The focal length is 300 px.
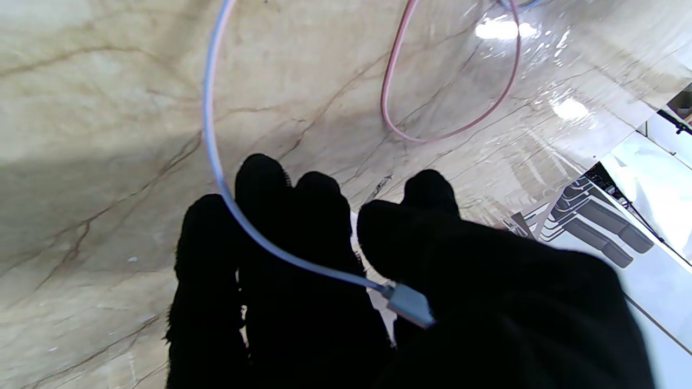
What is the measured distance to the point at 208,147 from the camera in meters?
0.12

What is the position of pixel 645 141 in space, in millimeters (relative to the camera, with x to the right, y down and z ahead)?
(3599, -639, 3478)

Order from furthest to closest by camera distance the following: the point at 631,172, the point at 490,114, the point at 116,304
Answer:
the point at 631,172 > the point at 490,114 > the point at 116,304

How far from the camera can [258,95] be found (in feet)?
0.38

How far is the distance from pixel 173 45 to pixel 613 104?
0.55m

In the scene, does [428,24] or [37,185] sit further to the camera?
[428,24]

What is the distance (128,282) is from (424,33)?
0.20m

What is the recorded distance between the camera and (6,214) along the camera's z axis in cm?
10.1

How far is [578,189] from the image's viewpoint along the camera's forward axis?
103.6cm

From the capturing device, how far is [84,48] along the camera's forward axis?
0.08 meters

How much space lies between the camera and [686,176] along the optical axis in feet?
10.65

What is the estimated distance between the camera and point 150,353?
25.8cm

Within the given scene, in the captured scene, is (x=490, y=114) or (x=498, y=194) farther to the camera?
(x=498, y=194)

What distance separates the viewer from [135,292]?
6.91 inches

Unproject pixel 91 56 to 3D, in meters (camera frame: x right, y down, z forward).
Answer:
(-0.071, -0.038, 0.081)

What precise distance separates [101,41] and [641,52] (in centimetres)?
46.1

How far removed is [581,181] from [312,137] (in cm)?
124.2

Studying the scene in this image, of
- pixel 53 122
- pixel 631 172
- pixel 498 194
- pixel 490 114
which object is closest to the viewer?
pixel 53 122

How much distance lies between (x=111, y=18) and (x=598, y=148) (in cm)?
84.1

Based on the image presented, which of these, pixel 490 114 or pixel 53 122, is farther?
pixel 490 114

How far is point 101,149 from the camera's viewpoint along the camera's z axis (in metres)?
0.10

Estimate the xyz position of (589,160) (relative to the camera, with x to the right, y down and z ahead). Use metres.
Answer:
(0.579, -0.080, 0.694)

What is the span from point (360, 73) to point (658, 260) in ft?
4.13
